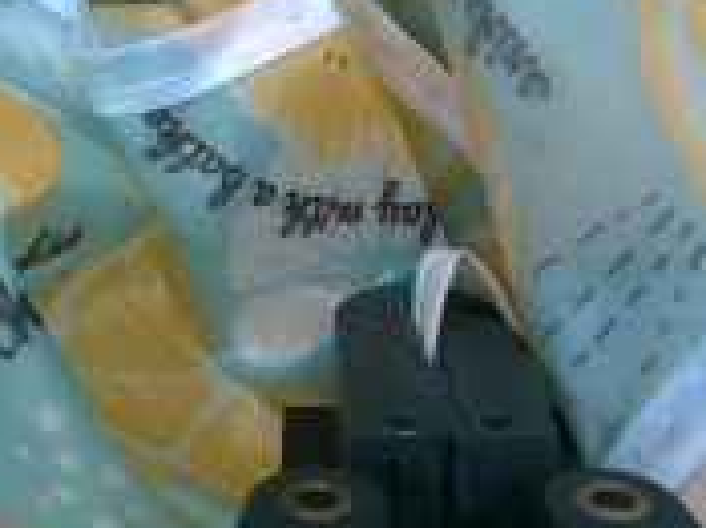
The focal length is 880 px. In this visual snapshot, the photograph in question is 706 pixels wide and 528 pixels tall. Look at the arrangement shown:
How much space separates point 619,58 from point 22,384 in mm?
70

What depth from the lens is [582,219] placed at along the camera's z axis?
3.55 inches

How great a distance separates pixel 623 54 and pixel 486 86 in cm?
1.4

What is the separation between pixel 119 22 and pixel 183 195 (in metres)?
0.03

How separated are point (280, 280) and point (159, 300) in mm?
14

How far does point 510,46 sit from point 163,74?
0.135 ft

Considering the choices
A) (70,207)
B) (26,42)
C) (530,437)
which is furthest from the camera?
(26,42)

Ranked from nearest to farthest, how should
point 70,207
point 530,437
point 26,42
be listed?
point 530,437 → point 70,207 → point 26,42

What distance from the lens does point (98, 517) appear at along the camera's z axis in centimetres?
8.9

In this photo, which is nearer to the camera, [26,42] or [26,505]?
[26,505]

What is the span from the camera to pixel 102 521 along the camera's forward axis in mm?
89

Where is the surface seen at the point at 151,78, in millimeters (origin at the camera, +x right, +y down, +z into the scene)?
(-24, -22, 106)

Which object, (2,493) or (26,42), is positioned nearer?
(2,493)

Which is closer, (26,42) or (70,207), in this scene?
(70,207)

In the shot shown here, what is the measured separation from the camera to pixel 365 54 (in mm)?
115

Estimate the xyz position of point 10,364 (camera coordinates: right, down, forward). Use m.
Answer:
(-0.036, 0.011, 0.091)

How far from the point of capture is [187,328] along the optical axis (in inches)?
4.03

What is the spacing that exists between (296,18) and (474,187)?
3.0 cm

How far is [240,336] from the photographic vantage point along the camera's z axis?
101 mm

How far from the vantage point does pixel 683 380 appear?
0.08 metres

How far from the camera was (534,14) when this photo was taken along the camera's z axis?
0.09 metres

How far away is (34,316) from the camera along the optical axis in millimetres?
92

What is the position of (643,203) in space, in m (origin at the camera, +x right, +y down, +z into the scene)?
(0.028, -0.006, 0.087)
